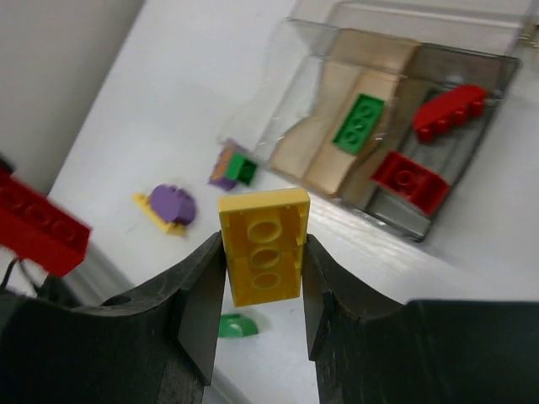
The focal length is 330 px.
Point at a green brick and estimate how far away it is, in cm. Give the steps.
Location: (356, 130)
Edges: (344, 150), (375, 97)
Span in pixels = √((375 − 344)² + (150 − 97)²) = 61 px
Actual span ≈ 6.6 cm
Distance = focal length × actual span / span in pixels = 330 × 6.6 / 61 = 35.7 cm
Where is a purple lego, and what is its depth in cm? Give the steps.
Location: (171, 202)
Edges: (150, 200), (195, 208)
Span in pixels = √((195 − 150)² + (208 − 200)²) = 46 px
Actual span ≈ 6.5 cm
Distance = focal length × actual span / span in pixels = 330 × 6.5 / 46 = 46.6 cm
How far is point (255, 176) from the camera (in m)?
0.415
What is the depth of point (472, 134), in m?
0.307
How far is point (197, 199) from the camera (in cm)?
45.2
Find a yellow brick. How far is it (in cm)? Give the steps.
Location: (263, 223)
Edges: (226, 252), (304, 242)
Span in pixels = √((304 − 226)² + (252 − 242)²) = 79 px
Actual span ≈ 3.0 cm
Distance = focal length × actual span / span in pixels = 330 × 3.0 / 79 = 12.5 cm
